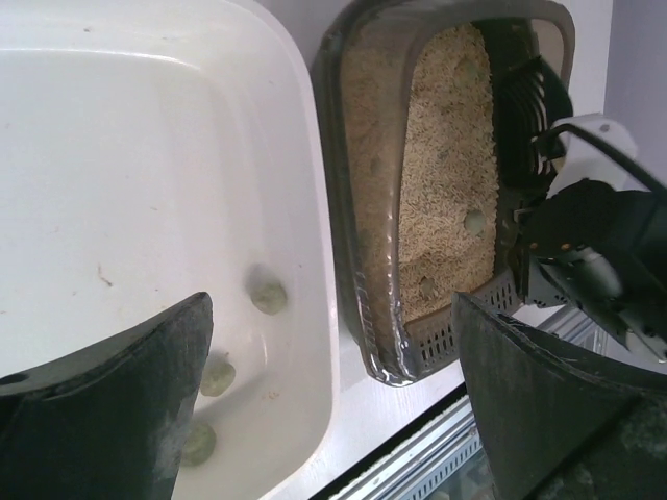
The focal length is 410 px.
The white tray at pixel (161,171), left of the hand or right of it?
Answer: left
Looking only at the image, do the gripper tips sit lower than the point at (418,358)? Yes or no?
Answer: no
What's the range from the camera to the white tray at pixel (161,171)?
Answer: 29.0 cm
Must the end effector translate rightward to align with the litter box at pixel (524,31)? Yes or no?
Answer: yes
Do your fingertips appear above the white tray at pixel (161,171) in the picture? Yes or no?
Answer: no
